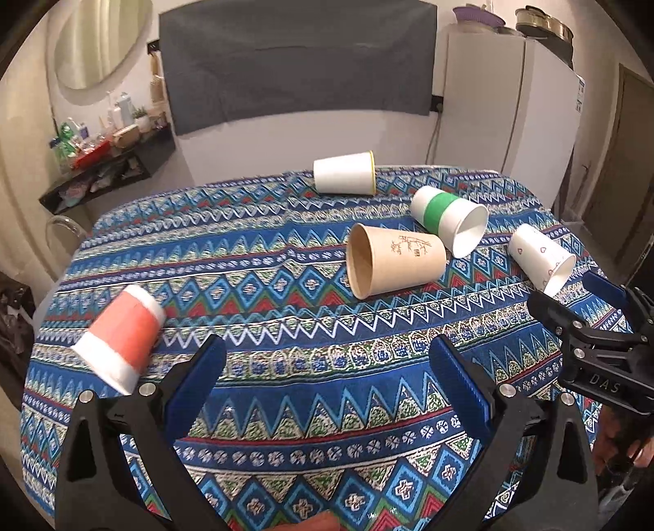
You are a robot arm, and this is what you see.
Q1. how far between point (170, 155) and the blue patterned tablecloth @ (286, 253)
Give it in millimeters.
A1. Straight line: 931 mm.

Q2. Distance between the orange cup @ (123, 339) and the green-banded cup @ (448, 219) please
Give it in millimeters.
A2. Close to 352 mm.

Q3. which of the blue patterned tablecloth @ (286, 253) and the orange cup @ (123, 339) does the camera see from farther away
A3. The blue patterned tablecloth, by depth.

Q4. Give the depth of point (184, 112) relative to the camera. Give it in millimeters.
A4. Looks like 782 mm.

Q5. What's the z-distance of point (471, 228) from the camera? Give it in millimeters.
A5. Roughly 304 mm.

